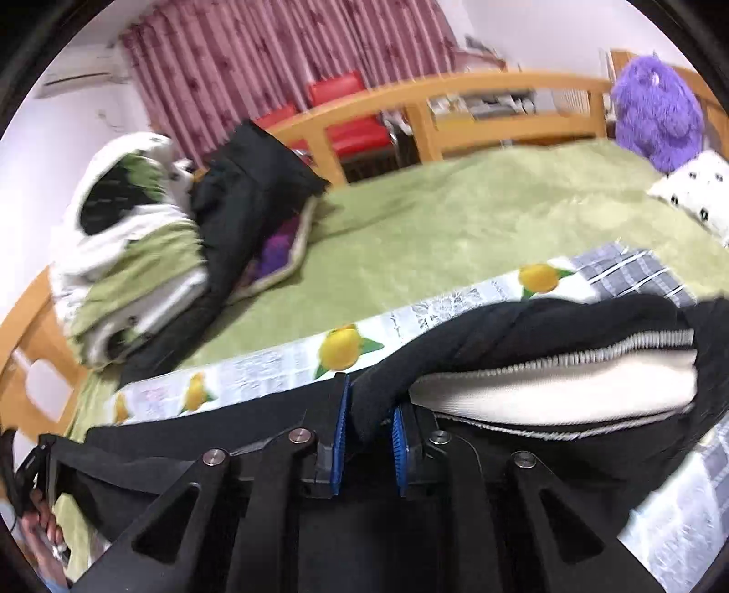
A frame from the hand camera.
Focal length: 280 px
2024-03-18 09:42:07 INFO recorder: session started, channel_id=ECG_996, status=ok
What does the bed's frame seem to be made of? Light-coloured wood
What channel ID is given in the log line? ECG_996
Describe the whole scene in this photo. A black garment with a pale inner waistband lies on a bed with a green cover and a strip of cloth printed with yellow fruit. Folded bedding is piled on the left, and a fluffy purple item sits at the upper right. Red chairs and patterned curtains are in the background.
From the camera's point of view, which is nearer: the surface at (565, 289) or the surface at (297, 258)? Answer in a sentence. The surface at (565, 289) is closest.
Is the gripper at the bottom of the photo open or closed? Partly open
